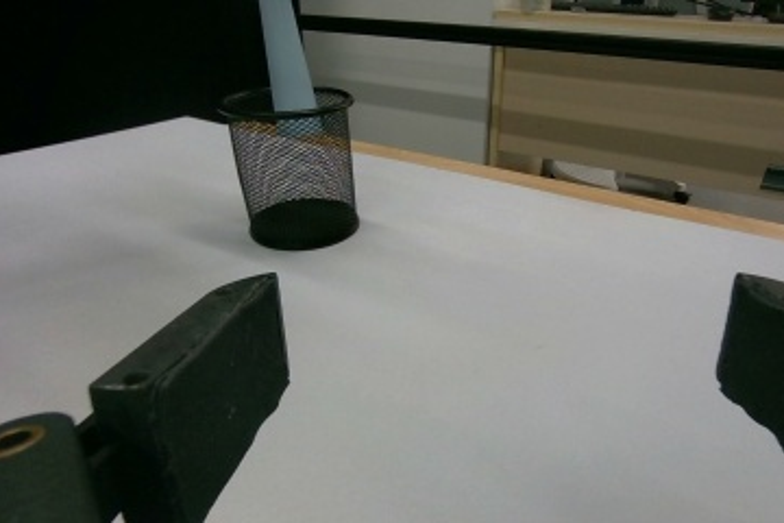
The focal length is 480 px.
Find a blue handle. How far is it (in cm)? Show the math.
Position in the image: (284, 55)
Edges: (266, 58), (302, 53)
Apparent size = √((302 - 266)² + (58 - 53)²) = 36 px
Actual size ≈ 2.6 cm
Distance = focal length × actual size / apparent size = 480 × 2.6 / 36 = 34.7 cm
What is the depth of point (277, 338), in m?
0.084
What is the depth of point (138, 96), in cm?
100.5
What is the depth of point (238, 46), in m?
1.181
